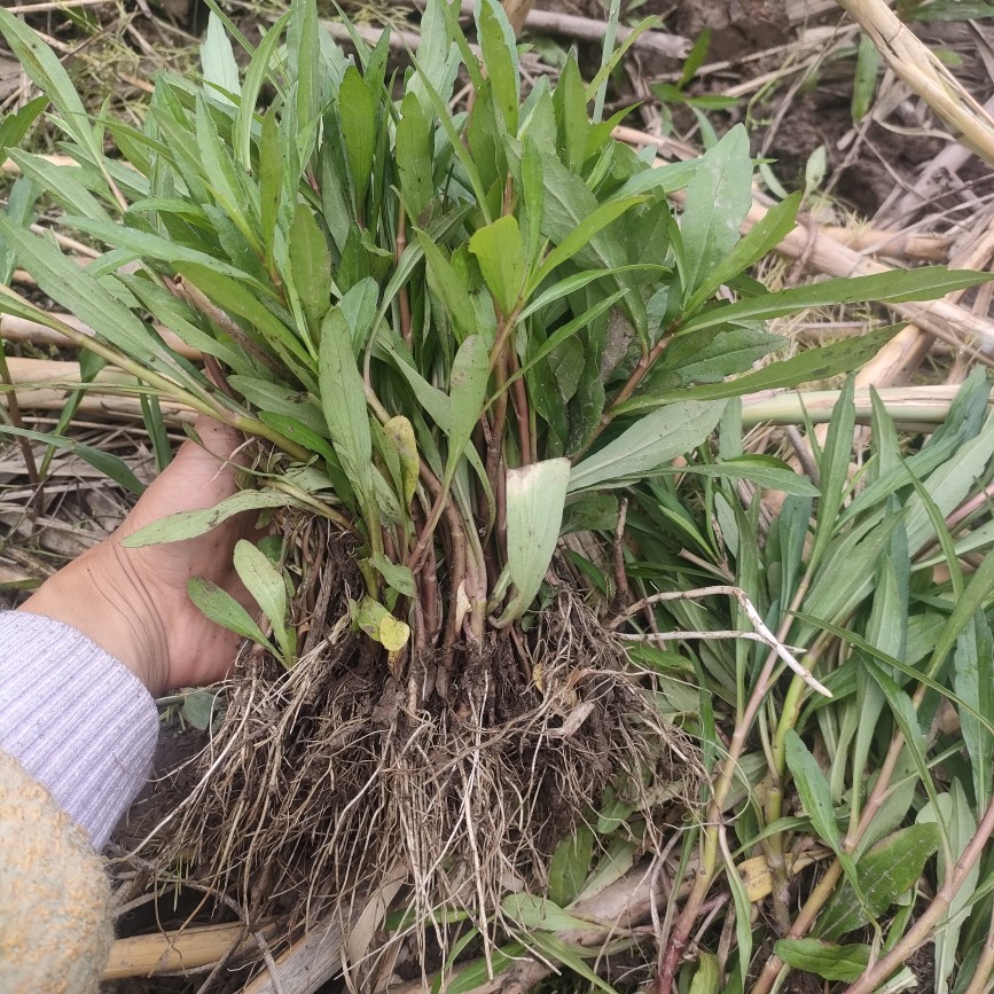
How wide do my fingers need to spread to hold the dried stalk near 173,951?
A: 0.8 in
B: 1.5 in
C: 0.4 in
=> A
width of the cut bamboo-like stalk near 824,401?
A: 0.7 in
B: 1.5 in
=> A
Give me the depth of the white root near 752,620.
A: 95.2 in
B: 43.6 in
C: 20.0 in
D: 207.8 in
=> C
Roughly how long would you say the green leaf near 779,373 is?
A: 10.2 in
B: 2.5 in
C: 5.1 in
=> C
